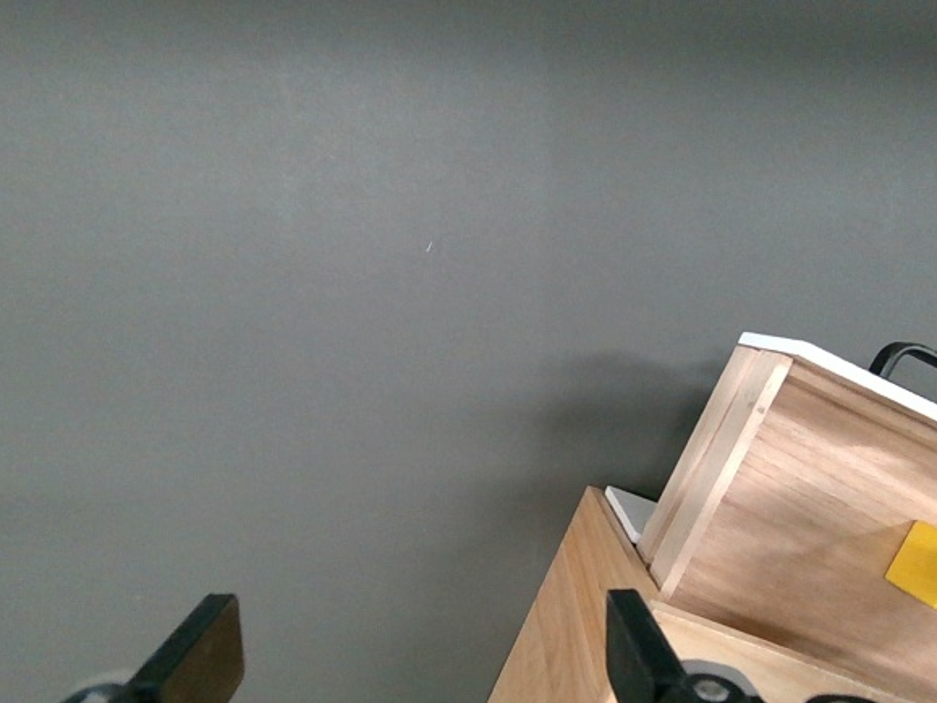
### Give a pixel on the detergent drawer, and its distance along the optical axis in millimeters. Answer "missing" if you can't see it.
missing

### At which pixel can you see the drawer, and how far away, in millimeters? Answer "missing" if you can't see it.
(818, 517), 453 mm

